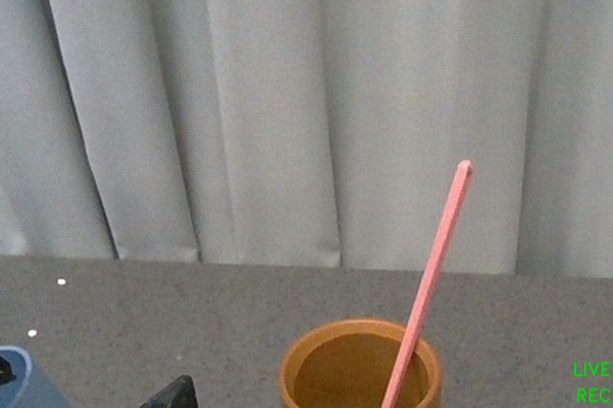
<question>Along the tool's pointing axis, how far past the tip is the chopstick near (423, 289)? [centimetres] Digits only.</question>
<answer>20.6</answer>
